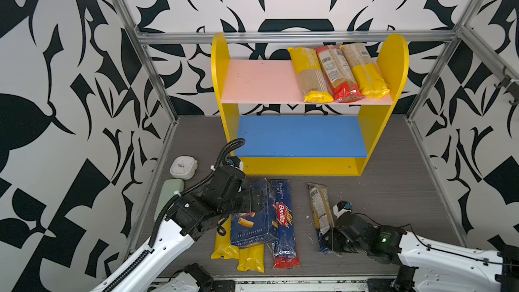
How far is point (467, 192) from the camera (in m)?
0.899
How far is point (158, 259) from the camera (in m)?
0.437
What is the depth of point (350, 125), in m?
1.014
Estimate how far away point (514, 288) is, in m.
0.414
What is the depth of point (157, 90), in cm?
111.0
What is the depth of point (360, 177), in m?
1.011
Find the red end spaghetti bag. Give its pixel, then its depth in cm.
(339, 74), 72.9 cm
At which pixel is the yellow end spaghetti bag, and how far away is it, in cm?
(371, 80), 71.9 cm
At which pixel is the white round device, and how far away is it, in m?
(182, 167), 1.001 m
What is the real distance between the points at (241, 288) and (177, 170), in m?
0.504
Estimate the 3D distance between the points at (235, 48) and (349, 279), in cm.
91.5
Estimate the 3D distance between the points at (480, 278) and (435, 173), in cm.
70.3
